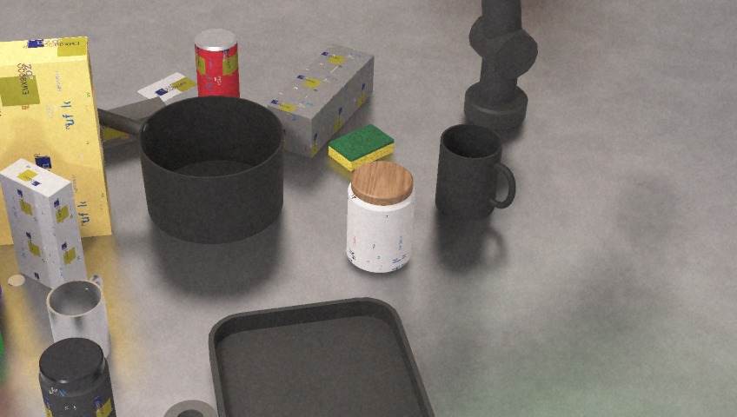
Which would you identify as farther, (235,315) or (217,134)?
(217,134)

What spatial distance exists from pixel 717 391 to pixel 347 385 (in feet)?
1.464

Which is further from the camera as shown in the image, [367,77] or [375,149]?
[367,77]

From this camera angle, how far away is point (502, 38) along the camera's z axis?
5.509ft

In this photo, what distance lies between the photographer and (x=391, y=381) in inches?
52.57

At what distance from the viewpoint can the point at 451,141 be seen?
62.68 inches

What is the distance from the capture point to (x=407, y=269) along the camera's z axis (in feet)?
4.921

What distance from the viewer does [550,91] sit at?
1.865m

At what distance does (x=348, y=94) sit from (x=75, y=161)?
477 millimetres

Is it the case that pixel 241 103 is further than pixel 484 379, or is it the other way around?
pixel 241 103

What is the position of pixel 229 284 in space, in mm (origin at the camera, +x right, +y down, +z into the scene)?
(-183, 100, 1465)

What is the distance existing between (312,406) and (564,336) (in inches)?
13.32

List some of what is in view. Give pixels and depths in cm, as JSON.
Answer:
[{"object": "mug", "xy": [470, 177], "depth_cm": 153.8}, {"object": "jar", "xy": [76, 380], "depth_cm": 115.6}]

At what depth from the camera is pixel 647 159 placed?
67.73 inches

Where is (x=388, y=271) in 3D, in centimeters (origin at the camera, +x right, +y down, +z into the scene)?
(2.6, 8.4, 148.6)

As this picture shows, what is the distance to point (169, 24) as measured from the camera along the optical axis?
78.73 inches

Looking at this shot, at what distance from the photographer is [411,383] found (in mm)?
1332

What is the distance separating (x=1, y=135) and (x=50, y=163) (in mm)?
73
